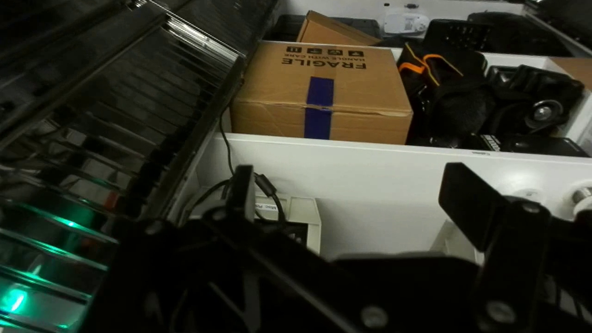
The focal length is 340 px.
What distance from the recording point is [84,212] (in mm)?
328

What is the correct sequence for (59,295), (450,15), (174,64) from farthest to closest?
(450,15), (174,64), (59,295)

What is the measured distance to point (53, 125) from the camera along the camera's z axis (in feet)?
1.18

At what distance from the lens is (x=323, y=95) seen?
63.6 cm

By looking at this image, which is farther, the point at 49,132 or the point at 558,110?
the point at 558,110

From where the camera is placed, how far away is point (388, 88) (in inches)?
26.28

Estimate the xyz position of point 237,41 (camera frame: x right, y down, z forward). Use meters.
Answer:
(-0.121, -0.257, 0.693)

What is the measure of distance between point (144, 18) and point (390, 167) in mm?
478

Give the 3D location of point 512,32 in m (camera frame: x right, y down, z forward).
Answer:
(0.600, -0.375, 0.944)

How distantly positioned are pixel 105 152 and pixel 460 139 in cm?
64.2

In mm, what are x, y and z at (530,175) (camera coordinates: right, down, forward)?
(354, 12, 514)

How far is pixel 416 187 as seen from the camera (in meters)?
0.56

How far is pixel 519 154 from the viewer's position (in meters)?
0.51

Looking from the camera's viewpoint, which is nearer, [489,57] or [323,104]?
[323,104]

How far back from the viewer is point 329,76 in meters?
0.70

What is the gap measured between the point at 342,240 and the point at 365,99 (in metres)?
0.27

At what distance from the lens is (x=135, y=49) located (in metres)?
0.52

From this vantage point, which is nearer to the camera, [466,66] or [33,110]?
[33,110]

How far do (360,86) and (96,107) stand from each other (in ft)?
1.50

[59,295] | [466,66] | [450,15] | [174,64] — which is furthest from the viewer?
[450,15]

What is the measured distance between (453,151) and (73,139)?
1.671 feet

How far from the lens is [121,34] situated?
0.51m

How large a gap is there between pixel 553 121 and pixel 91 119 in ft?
2.63
